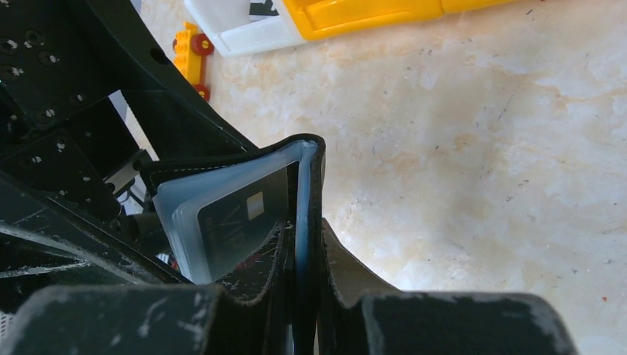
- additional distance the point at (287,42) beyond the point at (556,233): 10 cm.
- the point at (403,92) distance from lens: 26 cm.
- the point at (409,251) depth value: 26 cm.
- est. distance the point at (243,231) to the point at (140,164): 9 cm.
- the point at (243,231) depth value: 13 cm.
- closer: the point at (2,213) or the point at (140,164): The point at (2,213).
